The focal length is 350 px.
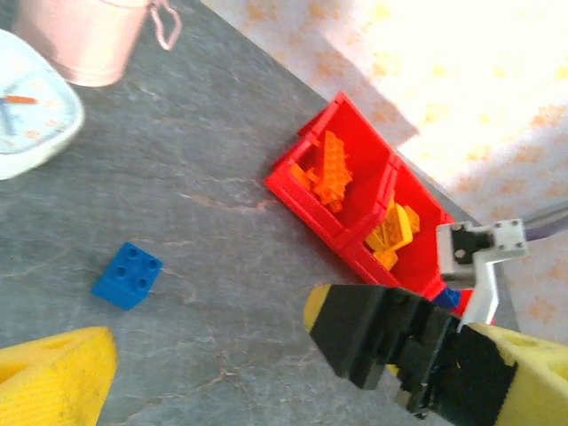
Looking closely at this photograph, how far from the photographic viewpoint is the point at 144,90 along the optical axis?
365 mm

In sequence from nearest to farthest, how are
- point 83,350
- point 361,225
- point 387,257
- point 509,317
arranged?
point 83,350 → point 361,225 → point 387,257 → point 509,317

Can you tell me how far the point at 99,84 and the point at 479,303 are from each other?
363mm

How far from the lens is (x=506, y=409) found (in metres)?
0.074

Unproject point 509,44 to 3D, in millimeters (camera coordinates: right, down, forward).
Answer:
(349, -256, 524)

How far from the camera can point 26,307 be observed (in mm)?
230

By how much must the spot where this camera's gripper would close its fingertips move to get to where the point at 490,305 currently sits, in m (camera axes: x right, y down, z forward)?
(0.121, 0.019, 0.108)

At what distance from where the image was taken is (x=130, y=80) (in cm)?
36.0

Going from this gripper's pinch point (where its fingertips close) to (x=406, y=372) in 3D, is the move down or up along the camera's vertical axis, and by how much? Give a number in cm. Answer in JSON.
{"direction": "down", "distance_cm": 5.4}

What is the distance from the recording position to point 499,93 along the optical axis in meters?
0.592

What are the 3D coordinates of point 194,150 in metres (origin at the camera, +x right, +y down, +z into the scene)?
(-0.091, -0.068, 0.376)

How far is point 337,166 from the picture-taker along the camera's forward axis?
16.80 inches

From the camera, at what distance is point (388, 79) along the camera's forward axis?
594 millimetres

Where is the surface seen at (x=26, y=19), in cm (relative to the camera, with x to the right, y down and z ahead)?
(-20.4, -15.6, 27.8)

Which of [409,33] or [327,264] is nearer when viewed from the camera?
[327,264]

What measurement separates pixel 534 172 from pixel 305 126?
1.808 feet

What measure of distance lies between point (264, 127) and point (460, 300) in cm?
38.1

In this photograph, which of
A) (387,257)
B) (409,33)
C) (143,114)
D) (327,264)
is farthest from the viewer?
(409,33)

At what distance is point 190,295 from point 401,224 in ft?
0.953

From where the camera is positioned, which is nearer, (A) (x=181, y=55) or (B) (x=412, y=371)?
(B) (x=412, y=371)

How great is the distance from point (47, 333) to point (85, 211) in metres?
0.094

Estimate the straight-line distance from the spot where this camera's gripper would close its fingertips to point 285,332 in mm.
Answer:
271

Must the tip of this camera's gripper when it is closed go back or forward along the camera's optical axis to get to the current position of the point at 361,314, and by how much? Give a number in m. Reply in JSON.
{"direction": "forward", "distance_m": 0.113}

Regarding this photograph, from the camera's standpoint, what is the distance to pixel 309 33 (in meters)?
0.546

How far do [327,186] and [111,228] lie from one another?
0.742ft

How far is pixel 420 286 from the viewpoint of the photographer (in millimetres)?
436
